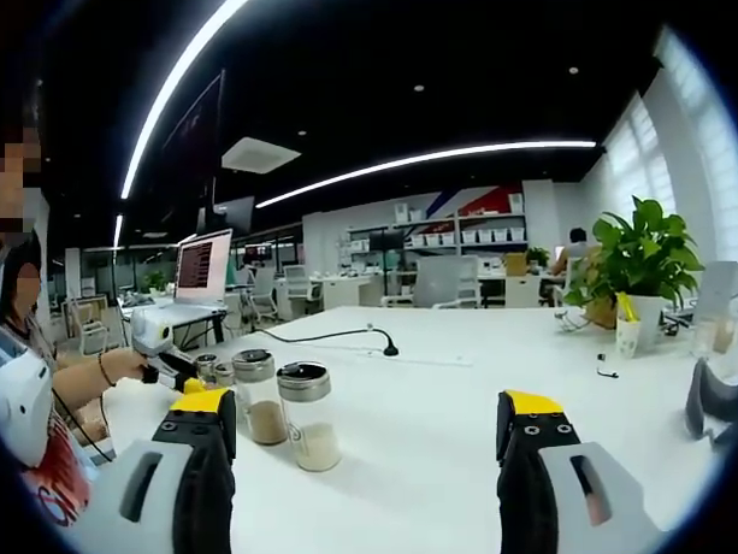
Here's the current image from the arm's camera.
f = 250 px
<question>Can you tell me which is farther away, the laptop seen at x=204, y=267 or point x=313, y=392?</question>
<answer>the laptop seen at x=204, y=267</answer>
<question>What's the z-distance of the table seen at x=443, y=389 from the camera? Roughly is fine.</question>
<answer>~40 cm</answer>
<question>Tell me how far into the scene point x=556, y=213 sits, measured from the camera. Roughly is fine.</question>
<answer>~394 cm</answer>
